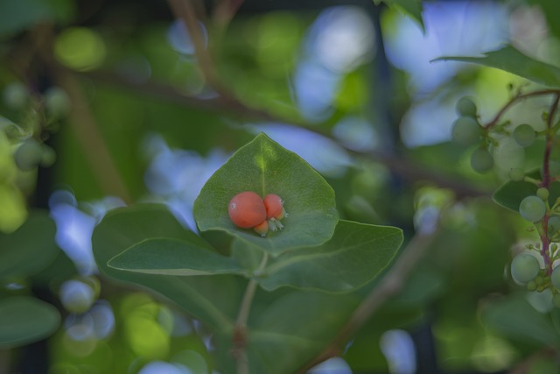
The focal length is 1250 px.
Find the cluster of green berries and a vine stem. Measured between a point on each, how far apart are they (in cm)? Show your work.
Cluster of green berries: pixel (482, 135), depth ≈ 37.0 cm
Vine stem: pixel (549, 180), depth ≈ 35.0 cm
Offset across the image ≈ 2.1 cm
Depth offset = 37.0 - 35.0 = 2.0 cm
Total distance = sqrt(offset across the image^2 + depth offset^2) = sqrt(2.1^2 + 2.0^2) = 2.9 cm
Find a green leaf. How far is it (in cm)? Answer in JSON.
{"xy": [333, 259], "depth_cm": 35.8}
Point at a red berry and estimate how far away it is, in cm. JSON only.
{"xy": [247, 209], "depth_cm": 31.6}
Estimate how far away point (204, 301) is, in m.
0.389
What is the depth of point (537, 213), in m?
0.336
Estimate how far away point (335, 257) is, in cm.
35.8
